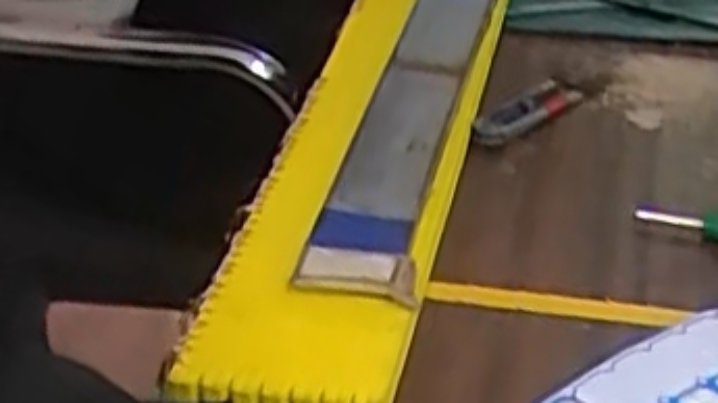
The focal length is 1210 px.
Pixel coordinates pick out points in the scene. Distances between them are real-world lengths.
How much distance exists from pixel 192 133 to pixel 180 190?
0.190ft

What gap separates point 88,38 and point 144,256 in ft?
0.651

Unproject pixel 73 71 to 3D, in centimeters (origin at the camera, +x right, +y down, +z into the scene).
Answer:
(-19.0, -8.7, 83.0)

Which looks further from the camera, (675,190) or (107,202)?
(107,202)

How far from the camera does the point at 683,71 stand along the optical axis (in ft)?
2.100

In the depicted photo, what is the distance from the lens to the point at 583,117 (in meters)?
0.609

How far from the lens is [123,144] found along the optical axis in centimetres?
86.4

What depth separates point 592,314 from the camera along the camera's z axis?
483 millimetres

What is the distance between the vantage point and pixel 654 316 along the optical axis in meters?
0.476

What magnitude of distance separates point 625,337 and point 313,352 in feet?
0.397

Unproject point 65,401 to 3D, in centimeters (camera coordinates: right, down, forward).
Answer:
(-7.9, 5.4, 33.4)

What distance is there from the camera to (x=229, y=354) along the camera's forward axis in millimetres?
455

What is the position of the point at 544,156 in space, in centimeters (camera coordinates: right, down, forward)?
(8.9, -2.2, 58.0)

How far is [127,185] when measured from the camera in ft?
2.916

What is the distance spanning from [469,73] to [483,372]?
18.7cm

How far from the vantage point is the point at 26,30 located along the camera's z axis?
790mm

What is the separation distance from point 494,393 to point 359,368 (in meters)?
0.052

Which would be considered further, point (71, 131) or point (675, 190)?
point (71, 131)

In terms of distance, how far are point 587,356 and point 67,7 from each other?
1.721 ft

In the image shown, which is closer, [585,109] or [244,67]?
[585,109]

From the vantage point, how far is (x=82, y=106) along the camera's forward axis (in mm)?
853

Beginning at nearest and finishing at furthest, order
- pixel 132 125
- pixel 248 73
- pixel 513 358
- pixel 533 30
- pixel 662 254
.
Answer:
1. pixel 513 358
2. pixel 662 254
3. pixel 533 30
4. pixel 248 73
5. pixel 132 125

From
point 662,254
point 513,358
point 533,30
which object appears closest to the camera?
point 513,358
